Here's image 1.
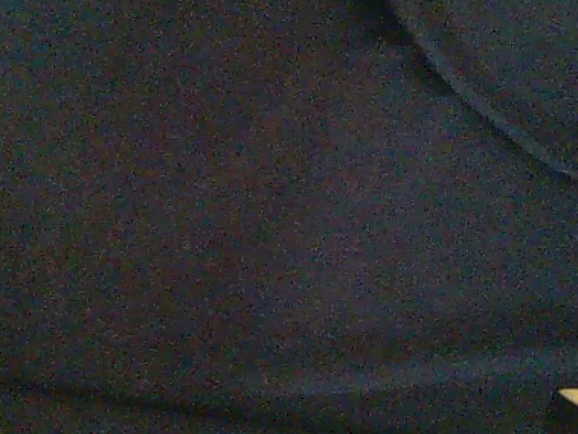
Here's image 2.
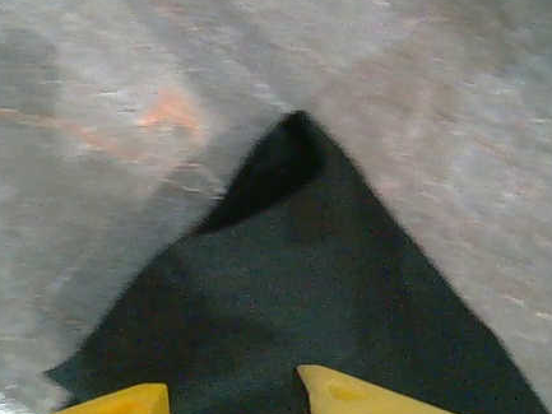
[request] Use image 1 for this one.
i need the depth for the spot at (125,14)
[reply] 20.2cm
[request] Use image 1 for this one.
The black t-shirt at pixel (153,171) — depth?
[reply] 20.8cm
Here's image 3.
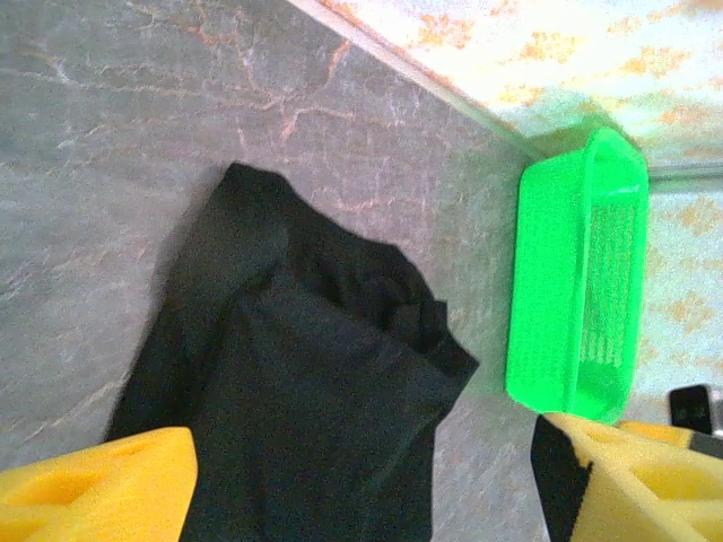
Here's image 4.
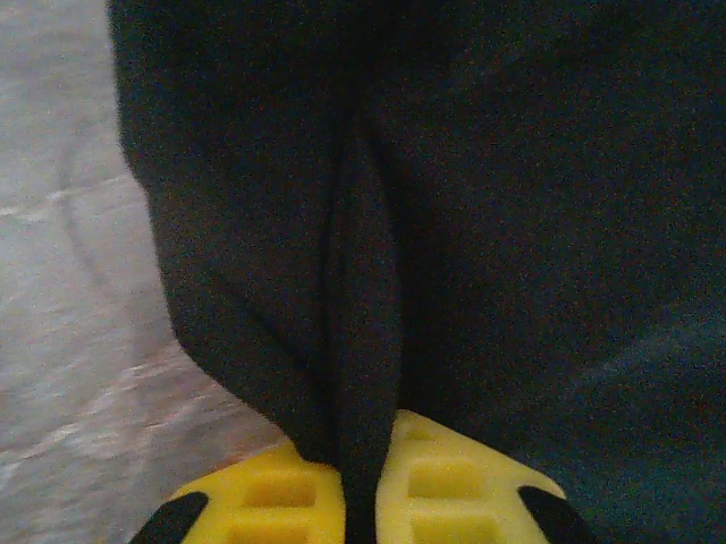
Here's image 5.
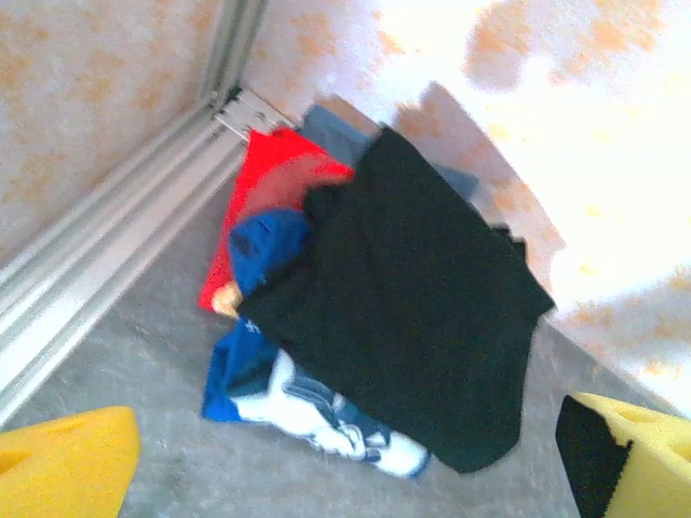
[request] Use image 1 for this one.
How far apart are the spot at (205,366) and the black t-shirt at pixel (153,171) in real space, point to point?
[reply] 7.2cm
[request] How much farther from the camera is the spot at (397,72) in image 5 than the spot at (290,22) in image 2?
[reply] 29.5cm
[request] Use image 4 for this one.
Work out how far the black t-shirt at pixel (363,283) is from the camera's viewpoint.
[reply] 7.7cm
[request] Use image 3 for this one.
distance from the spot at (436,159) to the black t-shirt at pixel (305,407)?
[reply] 26.9cm
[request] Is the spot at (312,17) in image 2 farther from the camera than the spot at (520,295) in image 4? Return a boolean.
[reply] True
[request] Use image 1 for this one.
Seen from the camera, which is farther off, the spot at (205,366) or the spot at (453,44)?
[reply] The spot at (453,44)
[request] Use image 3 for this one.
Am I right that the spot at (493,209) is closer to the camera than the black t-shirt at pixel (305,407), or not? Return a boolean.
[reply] False
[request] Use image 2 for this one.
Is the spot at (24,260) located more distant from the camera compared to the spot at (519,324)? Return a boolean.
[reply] False
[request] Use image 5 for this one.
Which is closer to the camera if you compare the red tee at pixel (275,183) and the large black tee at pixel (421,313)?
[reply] The large black tee
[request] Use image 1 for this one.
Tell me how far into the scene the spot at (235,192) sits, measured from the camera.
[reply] 22.0cm
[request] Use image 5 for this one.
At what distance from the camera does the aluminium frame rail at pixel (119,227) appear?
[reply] 38.6cm
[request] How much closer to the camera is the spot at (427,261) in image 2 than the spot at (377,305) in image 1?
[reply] 4.4cm
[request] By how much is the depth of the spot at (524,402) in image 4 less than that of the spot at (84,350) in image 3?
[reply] 13.3cm
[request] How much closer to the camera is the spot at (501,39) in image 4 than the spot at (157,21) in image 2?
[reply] 4.5cm
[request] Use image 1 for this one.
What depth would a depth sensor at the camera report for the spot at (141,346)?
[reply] 20.7cm
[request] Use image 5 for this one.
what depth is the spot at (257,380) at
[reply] 30.3cm
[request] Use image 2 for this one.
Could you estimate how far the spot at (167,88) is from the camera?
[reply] 13.5cm
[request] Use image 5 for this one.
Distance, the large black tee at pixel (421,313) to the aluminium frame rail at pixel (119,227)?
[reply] 28.1cm
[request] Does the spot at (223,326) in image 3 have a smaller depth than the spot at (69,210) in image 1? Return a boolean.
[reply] False
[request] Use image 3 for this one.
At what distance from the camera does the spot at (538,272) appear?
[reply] 51.7cm
